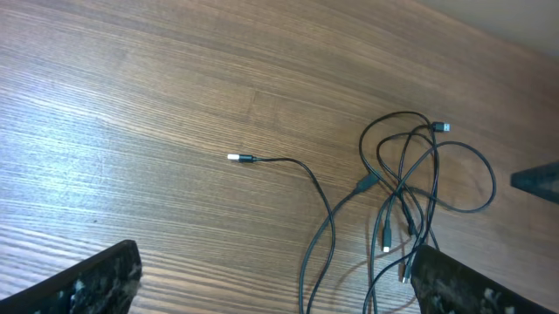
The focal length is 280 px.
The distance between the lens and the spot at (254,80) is 38.7 centimeters.
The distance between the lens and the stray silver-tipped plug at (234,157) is 34.8 centimeters.
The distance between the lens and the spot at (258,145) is 36.3 centimeters.
